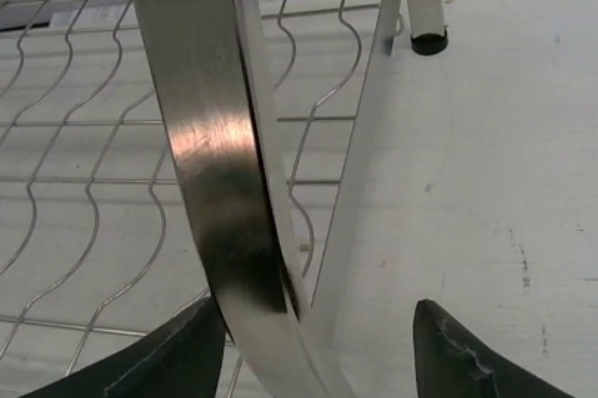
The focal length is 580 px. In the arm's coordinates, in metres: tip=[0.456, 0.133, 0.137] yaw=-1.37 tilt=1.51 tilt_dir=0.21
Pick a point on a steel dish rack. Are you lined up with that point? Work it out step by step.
Steel dish rack: at (33, 244)
Spot straight below the gripper: (316, 314)
Error right in the picture ≈ -0.209 m
Error up in the picture ≈ 0.130 m
Picture right, in the arm's axes = (cos(yaw), sin(yaw)) = (cos(-1.37), sin(-1.37)) = (0.199, -0.980)
Picture up, in the arm's axes = (-sin(yaw), cos(yaw)) = (0.980, 0.199)
Move = error right × picture right + error up × picture up = -0.209 × (0.199, -0.980) + 0.130 × (0.980, 0.199) = (0.086, 0.231) m
Target = tip + move = (0.456, 0.133) + (0.086, 0.231) = (0.542, 0.364) m
Length of the move = √(0.086² + 0.231²) = 0.246 m
Lined up (within 0.02 m)? 0.246 ≥ 0.02, so no
